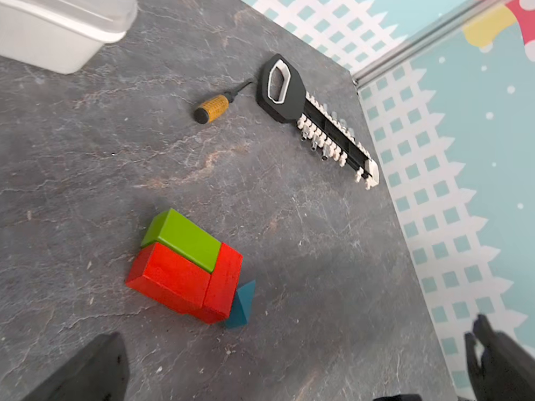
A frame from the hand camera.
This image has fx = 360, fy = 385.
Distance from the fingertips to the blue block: 262 mm.
